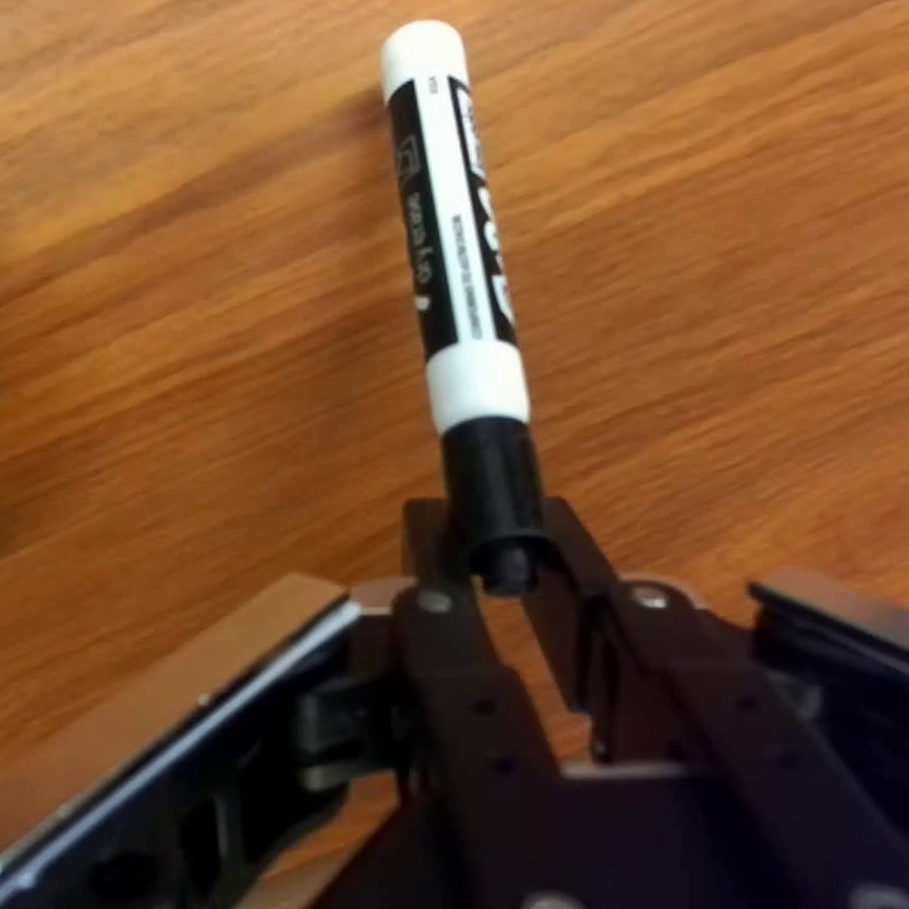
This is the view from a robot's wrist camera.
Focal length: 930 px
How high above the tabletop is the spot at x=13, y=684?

0.0 centimetres.

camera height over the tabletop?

24.6 centimetres.

